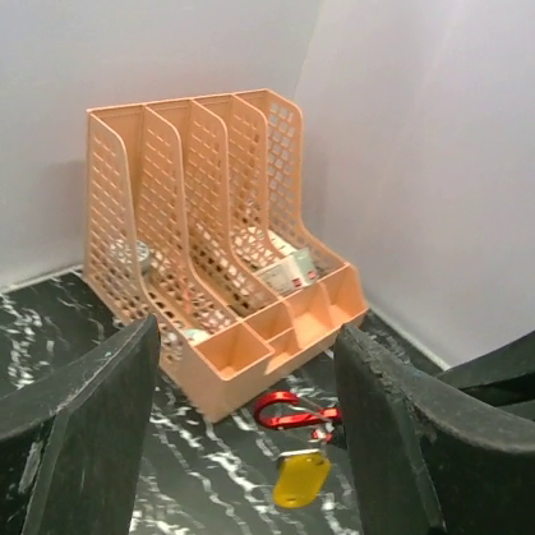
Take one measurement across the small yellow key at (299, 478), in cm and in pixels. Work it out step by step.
True size ≈ 2.3 cm
Endpoints: (277, 478), (324, 478)
Apparent size = 324 − 277 = 47 px
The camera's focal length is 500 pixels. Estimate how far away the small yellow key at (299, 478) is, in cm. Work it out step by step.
Distance = focal length × true size / apparent size = 500 × 2.3 / 47 = 24.5 cm
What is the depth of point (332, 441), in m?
0.221
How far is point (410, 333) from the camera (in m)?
0.874
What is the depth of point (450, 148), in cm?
73.8
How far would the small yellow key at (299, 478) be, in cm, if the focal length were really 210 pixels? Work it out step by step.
Distance = focal length × true size / apparent size = 210 × 2.3 / 47 = 10.3 cm
